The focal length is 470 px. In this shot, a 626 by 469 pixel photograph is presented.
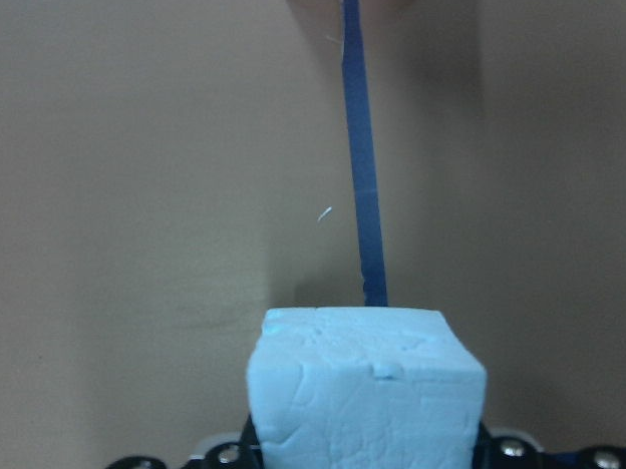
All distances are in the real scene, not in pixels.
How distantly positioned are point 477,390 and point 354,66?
5.44 inches

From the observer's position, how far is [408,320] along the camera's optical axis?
6.00 inches

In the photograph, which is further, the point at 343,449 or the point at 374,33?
the point at 374,33

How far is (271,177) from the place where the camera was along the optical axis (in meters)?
0.197

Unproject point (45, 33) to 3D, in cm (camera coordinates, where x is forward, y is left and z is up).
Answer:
(20.0, 11.4, 8.6)

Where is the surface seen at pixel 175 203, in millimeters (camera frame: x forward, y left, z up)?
(199, 59, 13)

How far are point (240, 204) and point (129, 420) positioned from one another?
0.105 m

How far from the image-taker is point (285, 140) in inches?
7.75

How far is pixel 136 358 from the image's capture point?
0.660 feet

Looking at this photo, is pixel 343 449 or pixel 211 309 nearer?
pixel 343 449

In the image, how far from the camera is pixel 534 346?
0.194 metres

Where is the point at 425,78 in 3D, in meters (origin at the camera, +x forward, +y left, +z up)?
(0.194, -0.047, 0.065)

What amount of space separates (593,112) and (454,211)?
70 mm

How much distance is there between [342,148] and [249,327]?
0.281 ft

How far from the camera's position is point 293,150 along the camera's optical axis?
197 mm

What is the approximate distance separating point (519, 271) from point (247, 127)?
129 mm

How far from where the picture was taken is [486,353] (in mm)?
195

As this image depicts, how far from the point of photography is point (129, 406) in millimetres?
202

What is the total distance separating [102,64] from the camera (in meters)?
0.200

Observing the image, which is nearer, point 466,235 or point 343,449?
point 343,449

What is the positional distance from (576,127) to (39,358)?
0.248m
